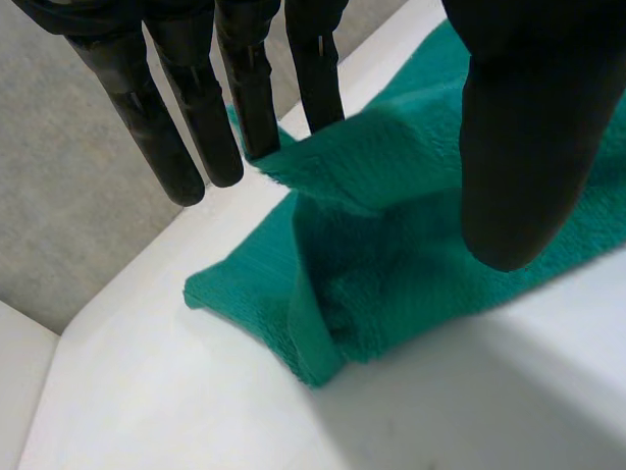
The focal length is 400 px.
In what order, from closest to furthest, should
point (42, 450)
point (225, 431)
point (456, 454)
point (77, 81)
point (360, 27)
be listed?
point (456, 454)
point (225, 431)
point (42, 450)
point (77, 81)
point (360, 27)

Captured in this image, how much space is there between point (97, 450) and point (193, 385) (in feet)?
0.344

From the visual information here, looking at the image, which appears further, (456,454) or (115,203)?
(115,203)

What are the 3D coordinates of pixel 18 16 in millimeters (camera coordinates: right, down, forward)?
(-383, -284, 522)

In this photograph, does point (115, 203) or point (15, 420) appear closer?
point (15, 420)

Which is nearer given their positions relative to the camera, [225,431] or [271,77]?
[225,431]

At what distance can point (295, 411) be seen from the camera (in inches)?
8.68

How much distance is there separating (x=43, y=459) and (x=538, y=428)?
1.372 feet

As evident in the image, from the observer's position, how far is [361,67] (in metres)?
0.604

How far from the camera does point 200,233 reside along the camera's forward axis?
0.536 m

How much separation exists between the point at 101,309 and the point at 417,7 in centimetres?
68.1

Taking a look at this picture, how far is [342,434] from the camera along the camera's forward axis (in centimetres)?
19.2

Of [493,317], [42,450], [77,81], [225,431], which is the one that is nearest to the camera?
[493,317]

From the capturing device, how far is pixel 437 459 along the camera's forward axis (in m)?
0.158

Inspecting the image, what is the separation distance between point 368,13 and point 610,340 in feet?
2.306

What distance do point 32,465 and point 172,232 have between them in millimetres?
339

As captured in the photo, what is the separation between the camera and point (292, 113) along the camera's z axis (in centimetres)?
67.2

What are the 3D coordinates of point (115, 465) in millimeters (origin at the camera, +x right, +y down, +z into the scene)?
(-145, 169, 290)

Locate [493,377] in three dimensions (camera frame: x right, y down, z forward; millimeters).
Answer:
(76, 60, 167)

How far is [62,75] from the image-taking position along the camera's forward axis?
556 mm

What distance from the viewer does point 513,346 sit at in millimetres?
171

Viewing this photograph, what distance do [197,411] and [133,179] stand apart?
1.498 ft

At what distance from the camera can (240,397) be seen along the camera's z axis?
25.8 centimetres
